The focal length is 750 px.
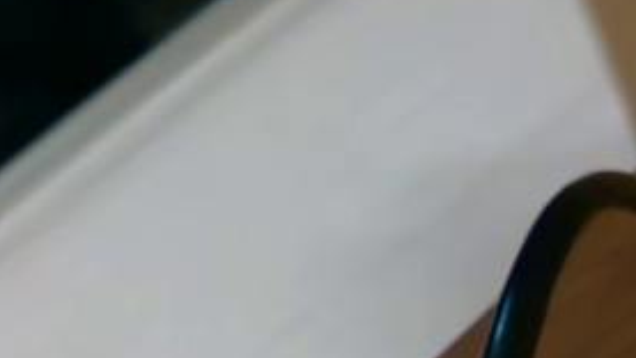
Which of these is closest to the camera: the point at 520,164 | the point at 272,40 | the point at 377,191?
the point at 272,40

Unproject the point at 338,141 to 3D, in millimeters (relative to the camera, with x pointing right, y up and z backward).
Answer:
(18, 29, -579)

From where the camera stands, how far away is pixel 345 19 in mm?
543

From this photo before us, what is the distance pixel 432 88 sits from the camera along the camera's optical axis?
59.5 cm

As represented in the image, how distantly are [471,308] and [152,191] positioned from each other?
33.5 centimetres

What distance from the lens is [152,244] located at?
0.551m

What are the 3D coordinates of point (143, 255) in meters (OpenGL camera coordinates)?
(-0.119, -0.054, -0.551)

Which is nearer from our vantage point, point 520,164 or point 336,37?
point 336,37

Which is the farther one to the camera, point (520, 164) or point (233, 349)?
point (520, 164)

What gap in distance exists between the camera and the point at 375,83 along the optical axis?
1.875 ft

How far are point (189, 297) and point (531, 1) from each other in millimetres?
359

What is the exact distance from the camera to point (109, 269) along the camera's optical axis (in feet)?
1.789

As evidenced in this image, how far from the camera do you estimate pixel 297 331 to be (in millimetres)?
633

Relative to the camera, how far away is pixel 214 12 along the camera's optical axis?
54.4 centimetres

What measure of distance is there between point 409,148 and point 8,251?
0.295m

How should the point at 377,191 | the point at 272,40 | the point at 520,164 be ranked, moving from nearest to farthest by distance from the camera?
the point at 272,40 → the point at 377,191 → the point at 520,164

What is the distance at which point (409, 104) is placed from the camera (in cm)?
59.1

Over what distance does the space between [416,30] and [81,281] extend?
11.76 inches

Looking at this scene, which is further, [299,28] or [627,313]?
[627,313]

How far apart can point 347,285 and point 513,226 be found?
0.174 m

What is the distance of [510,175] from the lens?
666 mm

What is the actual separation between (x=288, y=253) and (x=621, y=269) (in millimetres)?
312

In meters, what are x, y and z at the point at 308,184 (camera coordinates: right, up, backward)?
(-0.005, -0.004, -0.584)
